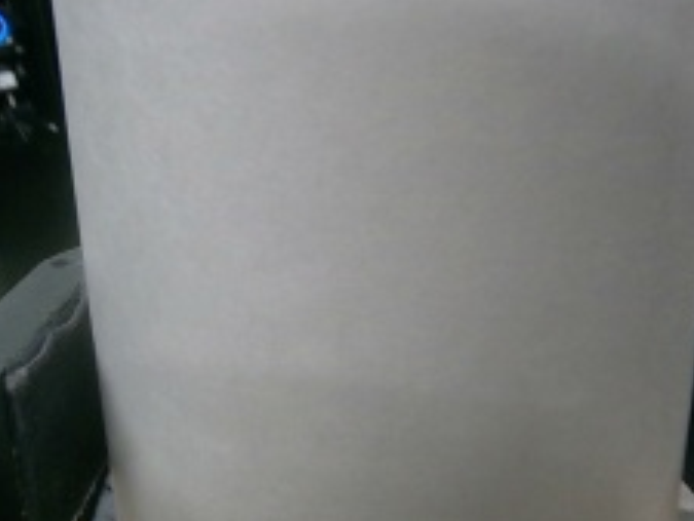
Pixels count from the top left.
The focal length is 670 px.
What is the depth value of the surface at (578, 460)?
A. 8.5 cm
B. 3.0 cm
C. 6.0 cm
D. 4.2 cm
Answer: C
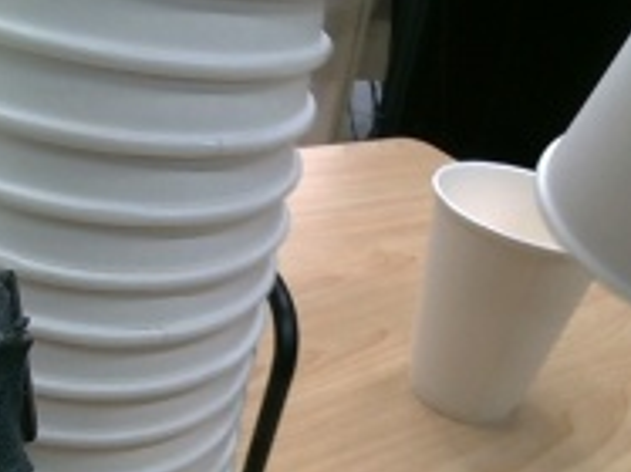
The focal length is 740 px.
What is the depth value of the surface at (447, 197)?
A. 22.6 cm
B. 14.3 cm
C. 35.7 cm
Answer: C
